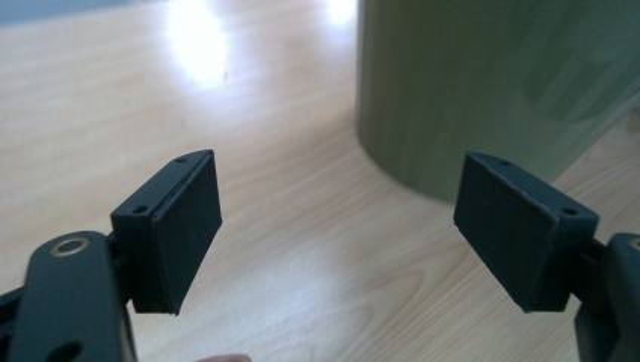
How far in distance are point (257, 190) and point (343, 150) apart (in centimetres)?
7.7

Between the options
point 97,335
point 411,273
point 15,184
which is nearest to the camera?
point 97,335

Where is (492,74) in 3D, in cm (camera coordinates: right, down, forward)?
(8.0, -4.9, 15.0)

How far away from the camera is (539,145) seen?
0.587 feet

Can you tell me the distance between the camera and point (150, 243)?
0.229 ft

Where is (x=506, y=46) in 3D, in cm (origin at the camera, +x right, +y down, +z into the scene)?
(7.9, -5.8, 13.9)

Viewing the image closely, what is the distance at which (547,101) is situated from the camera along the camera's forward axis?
0.15m

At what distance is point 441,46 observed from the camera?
6.03 inches

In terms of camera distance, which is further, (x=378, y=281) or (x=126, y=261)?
(x=378, y=281)

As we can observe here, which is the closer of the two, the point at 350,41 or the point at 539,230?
the point at 539,230

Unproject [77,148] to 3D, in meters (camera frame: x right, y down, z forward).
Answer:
(-0.192, -0.026, 0.257)

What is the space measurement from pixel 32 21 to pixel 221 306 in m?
0.47

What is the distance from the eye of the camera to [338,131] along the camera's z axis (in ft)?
0.91

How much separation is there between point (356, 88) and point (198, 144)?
0.13m

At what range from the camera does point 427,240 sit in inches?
8.26

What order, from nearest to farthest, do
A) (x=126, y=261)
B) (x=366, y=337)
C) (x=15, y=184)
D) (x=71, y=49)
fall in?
(x=126, y=261) → (x=366, y=337) → (x=15, y=184) → (x=71, y=49)

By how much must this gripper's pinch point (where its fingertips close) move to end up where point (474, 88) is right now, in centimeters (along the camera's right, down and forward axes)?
(7.1, -4.1, 5.1)

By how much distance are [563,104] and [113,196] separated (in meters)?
0.27

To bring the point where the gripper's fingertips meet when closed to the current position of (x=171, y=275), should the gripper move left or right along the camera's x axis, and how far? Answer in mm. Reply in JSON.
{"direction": "left", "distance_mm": 39}

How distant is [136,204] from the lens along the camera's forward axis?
0.07 meters

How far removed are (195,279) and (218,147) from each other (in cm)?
11.2

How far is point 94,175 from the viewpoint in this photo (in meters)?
0.24

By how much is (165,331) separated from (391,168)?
172mm

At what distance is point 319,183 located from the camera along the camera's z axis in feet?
0.79

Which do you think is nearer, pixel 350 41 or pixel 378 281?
pixel 378 281

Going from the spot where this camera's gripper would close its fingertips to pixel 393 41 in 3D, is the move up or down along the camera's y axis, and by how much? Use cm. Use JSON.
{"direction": "up", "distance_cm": 6.9}

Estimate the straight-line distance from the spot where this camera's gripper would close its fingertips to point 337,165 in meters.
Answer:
0.14
